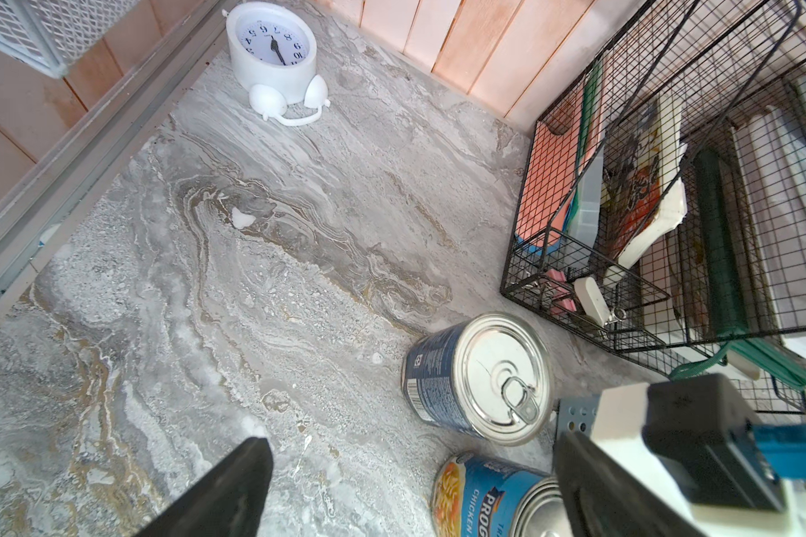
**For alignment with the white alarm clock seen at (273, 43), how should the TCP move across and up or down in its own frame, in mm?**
left by 147 mm / up by 147 mm

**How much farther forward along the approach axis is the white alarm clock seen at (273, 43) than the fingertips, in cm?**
32.3 cm

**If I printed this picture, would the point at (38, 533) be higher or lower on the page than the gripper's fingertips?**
lower

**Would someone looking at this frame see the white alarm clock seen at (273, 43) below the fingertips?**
no

